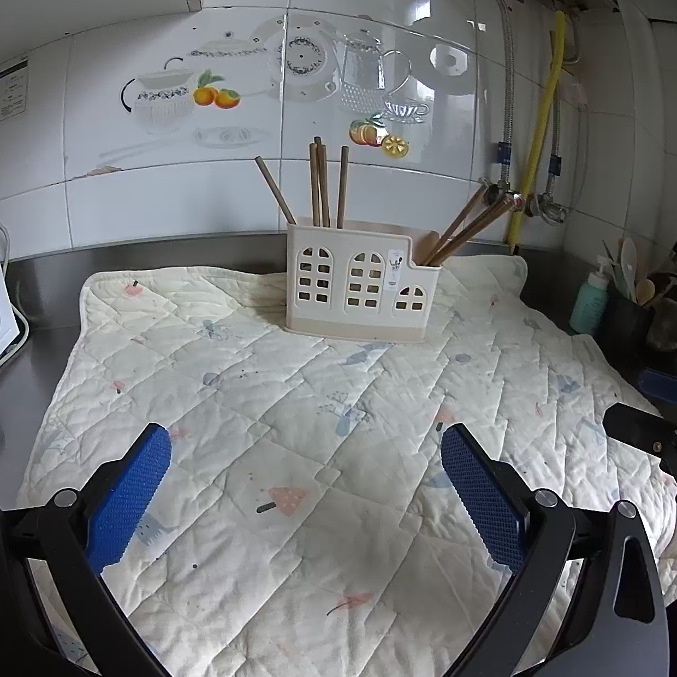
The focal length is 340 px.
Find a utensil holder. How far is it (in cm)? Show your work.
Position in the image: (355, 282)
Edge pixels: (288, 277), (436, 284)
Span in the image = sqrt((436 - 288)**2 + (284 - 277)**2) = 148 px
True span ~ 18.7 cm
Distance = focal length * true span / span in the image = 340 * 18.7 / 148 = 43.0 cm
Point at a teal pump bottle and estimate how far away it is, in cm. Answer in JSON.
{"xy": [592, 297], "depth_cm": 46.8}
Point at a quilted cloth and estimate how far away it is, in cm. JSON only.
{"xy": [307, 543], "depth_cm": 19.4}
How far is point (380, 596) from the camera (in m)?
0.158
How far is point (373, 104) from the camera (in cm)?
41.5
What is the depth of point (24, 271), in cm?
40.3
